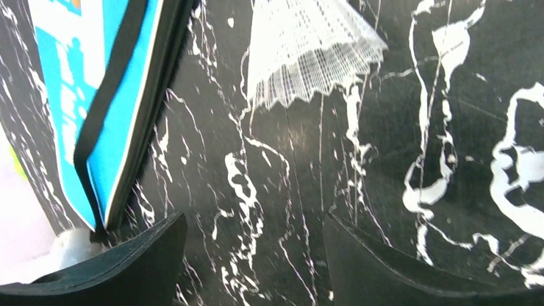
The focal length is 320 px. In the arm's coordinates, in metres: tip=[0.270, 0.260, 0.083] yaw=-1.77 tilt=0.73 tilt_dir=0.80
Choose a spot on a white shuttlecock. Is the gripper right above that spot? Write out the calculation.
White shuttlecock: pixel (316, 44)
Where the gripper would land: (322, 170)
Offset right in the picture ≈ -0.010 m
Offset up in the picture ≈ 0.073 m
Picture right, in the arm's axes = (cos(yaw), sin(yaw)) = (cos(-1.77), sin(-1.77)) = (-0.198, -0.980)
Picture up, in the arm's axes = (-sin(yaw), cos(yaw)) = (0.980, -0.198)
Move = offset right · picture right + offset up · picture up = -0.010 · (-0.198, -0.980) + 0.073 · (0.980, -0.198) = (0.074, -0.005) m
Goal = tip + move = (0.270, 0.260) + (0.074, -0.005) = (0.344, 0.255) m
Distance to move = √(0.074² + (-0.005)²) = 0.074 m
Lined up (within 0.02 m)? 0.074 ≥ 0.02, so no
